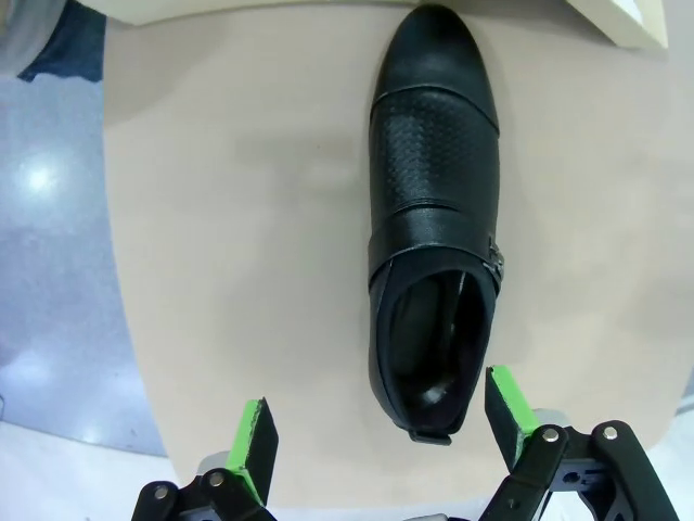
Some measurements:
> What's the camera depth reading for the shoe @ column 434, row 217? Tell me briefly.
Maybe 0.194 m.
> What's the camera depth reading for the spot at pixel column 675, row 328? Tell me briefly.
Maybe 0.324 m.
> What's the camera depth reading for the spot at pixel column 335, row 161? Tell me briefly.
Maybe 0.268 m.
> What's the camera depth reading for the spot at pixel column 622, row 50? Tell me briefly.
Maybe 0.241 m.
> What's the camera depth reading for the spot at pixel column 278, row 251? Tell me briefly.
Maybe 0.286 m.
